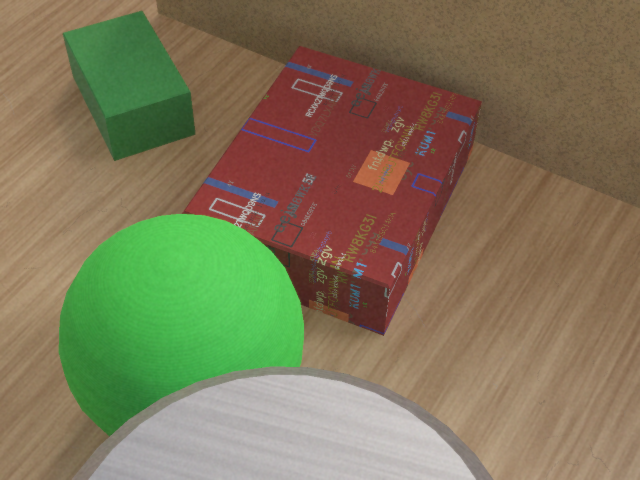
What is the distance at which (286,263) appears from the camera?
288 mm

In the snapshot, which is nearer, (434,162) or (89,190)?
(434,162)

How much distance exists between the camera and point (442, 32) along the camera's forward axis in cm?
32.1

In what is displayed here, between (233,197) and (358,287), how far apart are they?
48 mm

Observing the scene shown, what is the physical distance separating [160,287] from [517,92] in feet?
0.498

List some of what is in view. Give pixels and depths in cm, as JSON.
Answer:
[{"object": "box", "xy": [344, 180], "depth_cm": 30.0}, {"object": "ball", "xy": [173, 314], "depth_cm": 22.6}]

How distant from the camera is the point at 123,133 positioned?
1.086 feet

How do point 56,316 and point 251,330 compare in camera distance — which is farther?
point 56,316

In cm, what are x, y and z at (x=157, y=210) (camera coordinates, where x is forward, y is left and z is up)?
(32.5, 5.4, 1.0)

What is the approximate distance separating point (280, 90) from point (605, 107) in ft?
0.346

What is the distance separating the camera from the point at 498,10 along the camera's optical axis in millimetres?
303

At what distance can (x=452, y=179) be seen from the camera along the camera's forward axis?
0.321m

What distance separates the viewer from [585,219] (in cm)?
32.6

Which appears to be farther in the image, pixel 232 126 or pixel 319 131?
pixel 232 126

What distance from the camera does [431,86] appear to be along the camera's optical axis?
0.327 metres

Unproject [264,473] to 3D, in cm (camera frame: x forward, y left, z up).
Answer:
(14.9, 0.9, -3.6)

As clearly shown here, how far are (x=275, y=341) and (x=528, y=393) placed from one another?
0.088m

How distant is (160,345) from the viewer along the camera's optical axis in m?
0.225
